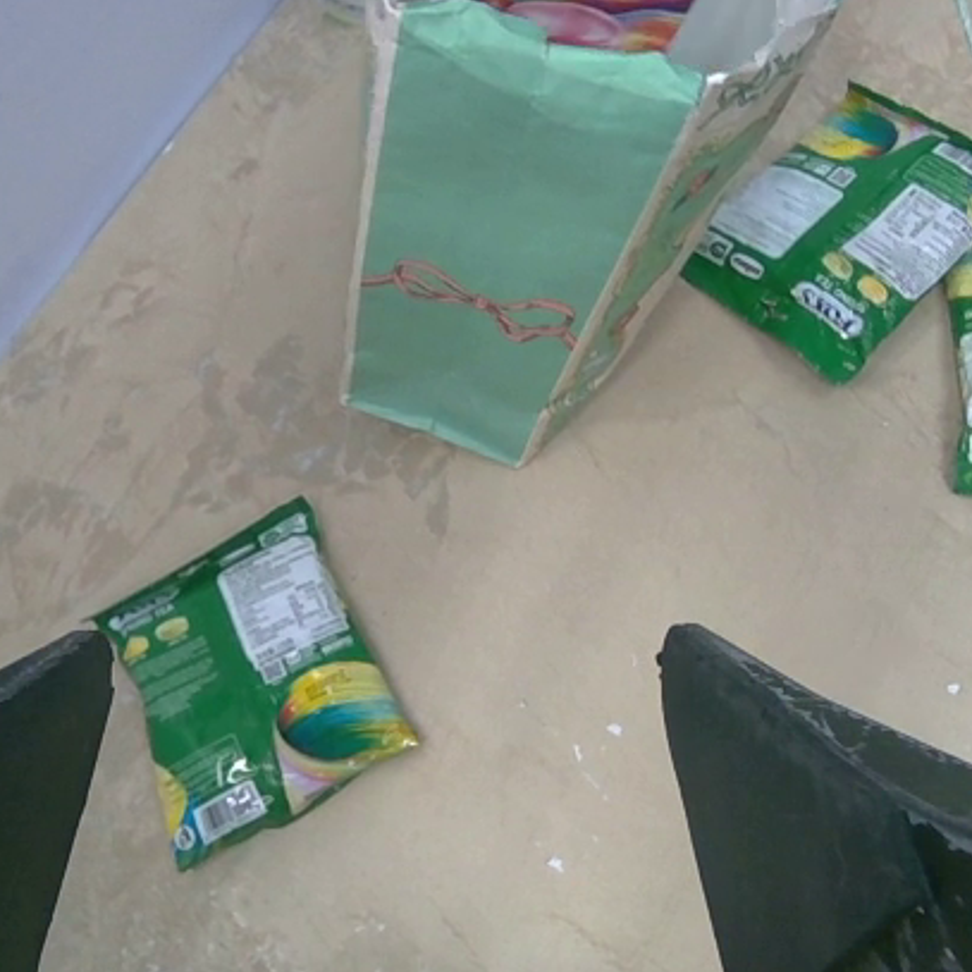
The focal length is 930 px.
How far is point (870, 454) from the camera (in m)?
0.501
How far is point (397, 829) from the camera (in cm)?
47.0
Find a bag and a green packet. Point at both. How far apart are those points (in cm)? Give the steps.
Bag: at (548, 180), depth: about 35.9 cm
Green packet: at (829, 247), depth: about 52.0 cm
Offset in the image plane: about 17.9 cm
Depth offset = 52.0 - 35.9 = 16.1 cm
Distance = sqrt(offset in the image plane^2 + depth offset^2) = sqrt(17.9^2 + 16.1^2) = 24.1 cm
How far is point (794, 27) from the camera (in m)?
0.330
